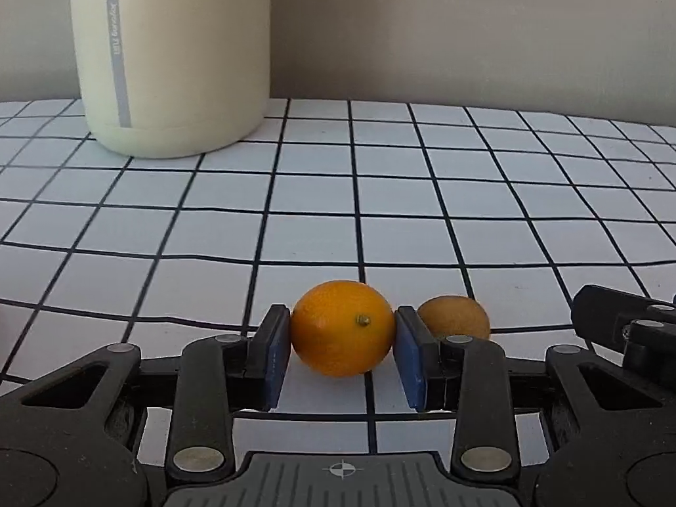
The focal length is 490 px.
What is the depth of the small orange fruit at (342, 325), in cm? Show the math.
Real span ≈ 3.0 cm
Edges: (342, 280), (342, 376)
Apparent span = 376 - 280 = 96 px
Distance = focal length * real span / apparent span = 490 * 3.0 / 96 = 15.3 cm
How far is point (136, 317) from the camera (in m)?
0.19
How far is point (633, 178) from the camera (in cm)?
31.0
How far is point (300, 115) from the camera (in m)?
0.36
